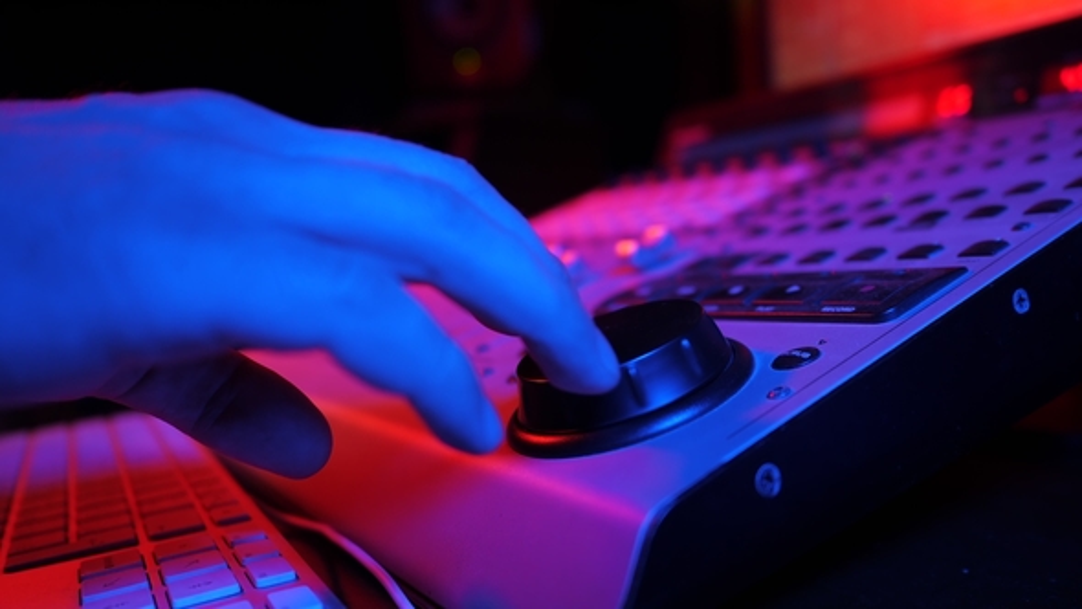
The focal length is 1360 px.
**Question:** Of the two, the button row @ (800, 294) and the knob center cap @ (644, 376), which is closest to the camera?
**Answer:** the knob center cap

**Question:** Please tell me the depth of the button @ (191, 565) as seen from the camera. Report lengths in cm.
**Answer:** 35.5 cm

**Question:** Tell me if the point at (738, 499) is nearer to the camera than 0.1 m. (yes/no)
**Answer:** no

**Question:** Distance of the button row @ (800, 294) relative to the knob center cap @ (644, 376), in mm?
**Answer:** 76 mm

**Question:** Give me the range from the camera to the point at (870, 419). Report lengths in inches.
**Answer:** 12.7 in

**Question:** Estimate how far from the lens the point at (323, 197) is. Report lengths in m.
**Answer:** 0.285 m

